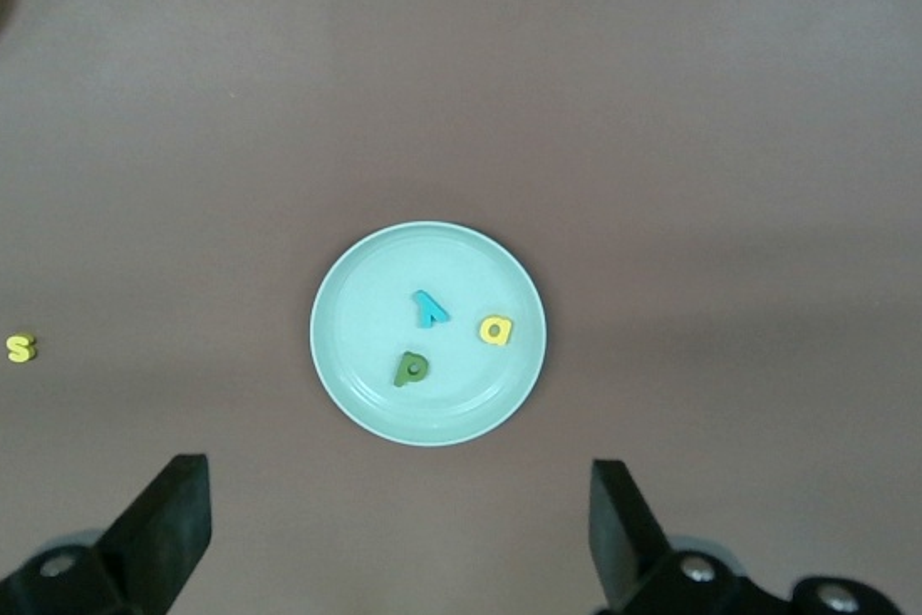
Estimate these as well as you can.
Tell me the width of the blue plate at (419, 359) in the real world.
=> 19.8 cm
